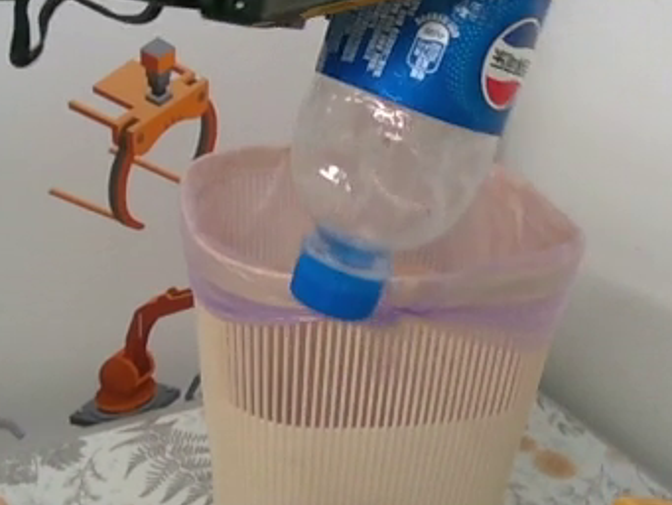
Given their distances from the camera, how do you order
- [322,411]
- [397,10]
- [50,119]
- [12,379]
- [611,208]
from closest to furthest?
[397,10] → [322,411] → [50,119] → [12,379] → [611,208]

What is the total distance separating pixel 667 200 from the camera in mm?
762

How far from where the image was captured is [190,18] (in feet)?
2.348

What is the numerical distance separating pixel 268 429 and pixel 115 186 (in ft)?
1.193

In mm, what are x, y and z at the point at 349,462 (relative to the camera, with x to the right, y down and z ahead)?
(8, 129, 479)

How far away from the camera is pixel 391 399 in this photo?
1.510ft

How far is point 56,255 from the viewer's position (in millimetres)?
738

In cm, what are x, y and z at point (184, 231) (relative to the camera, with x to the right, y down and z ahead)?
(-9.0, -1.2, 45.5)

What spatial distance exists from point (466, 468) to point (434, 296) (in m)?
0.140

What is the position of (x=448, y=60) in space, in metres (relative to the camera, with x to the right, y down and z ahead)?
(0.030, -0.052, 0.214)

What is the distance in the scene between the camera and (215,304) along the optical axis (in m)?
0.448

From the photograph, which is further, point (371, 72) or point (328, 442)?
point (328, 442)

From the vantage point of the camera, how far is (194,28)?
0.721 m

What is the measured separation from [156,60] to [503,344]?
1.421 feet

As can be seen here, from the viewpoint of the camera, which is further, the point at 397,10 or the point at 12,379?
the point at 12,379

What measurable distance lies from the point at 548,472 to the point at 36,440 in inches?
20.58

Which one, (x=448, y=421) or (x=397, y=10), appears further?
(x=448, y=421)

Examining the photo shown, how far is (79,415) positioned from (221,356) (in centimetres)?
41.9

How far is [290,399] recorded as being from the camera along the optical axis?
45.9cm

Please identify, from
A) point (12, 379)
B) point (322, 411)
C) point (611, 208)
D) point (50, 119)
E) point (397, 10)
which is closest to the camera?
point (397, 10)

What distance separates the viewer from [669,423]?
79.1 centimetres

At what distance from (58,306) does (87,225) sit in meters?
0.089

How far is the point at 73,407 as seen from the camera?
812mm
